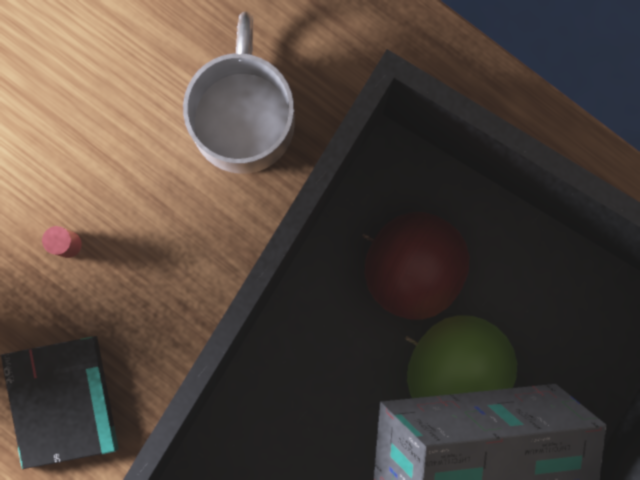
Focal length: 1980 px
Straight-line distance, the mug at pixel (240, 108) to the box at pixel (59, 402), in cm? 26
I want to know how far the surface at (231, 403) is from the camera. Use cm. 149
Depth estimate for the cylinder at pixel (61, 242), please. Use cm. 143
